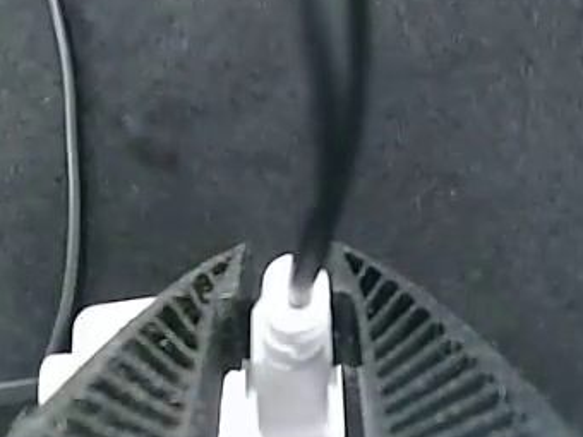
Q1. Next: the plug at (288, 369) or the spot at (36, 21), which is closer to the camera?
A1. plug at (288, 369)

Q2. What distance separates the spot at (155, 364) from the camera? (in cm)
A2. 10.2

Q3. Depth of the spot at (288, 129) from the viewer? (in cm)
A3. 17.2

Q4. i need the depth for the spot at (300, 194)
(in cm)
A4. 16.9

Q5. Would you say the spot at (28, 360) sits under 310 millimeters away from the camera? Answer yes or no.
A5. Yes

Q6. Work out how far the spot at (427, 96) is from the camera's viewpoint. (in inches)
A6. 6.8

